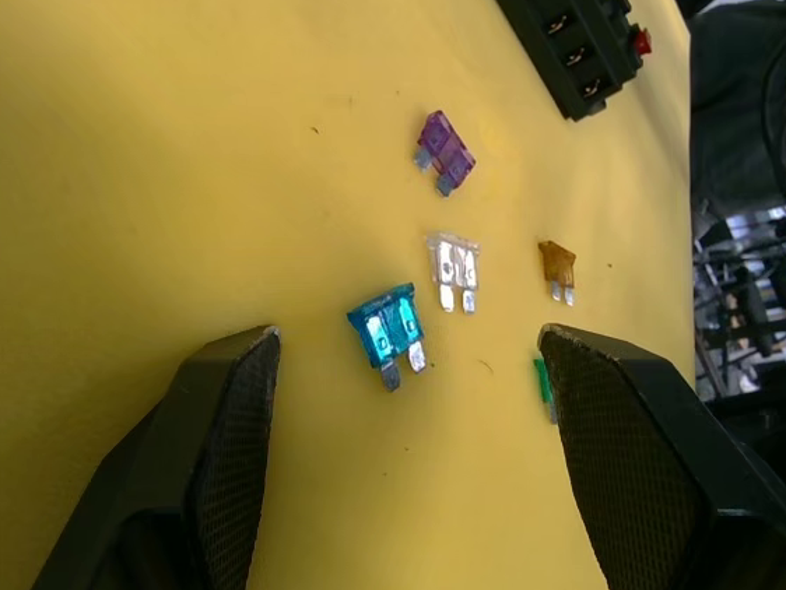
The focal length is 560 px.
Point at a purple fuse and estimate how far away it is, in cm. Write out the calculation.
Location: (441, 148)
Edges: (423, 129), (460, 183)
Size in pixels = √((460 − 423)² + (183 − 129)²) = 65 px
True size ≈ 1.8 cm
Depth = focal length × true size / size in pixels = 560 × 1.8 / 65 = 15.5 cm
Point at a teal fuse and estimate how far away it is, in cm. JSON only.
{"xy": [385, 320], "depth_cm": 11.2}
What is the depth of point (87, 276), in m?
0.08
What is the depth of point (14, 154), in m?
0.07
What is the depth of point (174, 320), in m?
0.09
